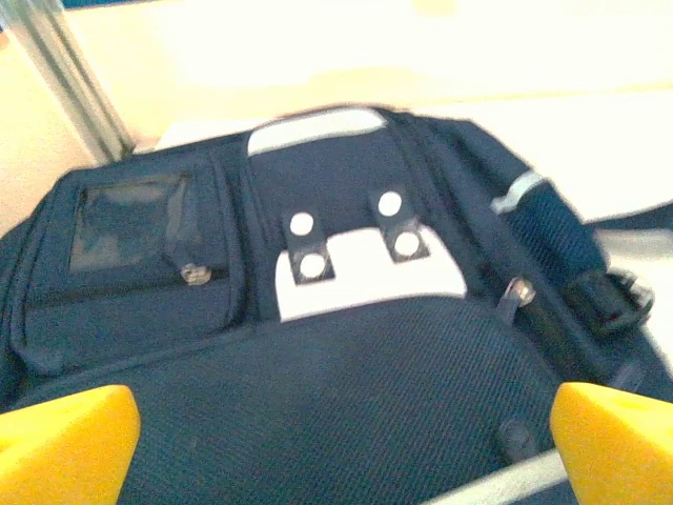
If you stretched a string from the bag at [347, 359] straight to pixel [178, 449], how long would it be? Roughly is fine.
Looks like 8 cm.
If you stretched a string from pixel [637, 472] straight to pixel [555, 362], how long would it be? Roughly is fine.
Looks like 15 cm.
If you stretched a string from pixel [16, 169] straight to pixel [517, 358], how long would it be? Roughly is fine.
Looks like 43 cm.
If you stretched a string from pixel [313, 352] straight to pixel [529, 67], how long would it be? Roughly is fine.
Looks like 38 cm.
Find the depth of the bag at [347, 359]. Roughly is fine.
About 19 cm from the camera.
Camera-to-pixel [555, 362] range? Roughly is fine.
20 cm from the camera.
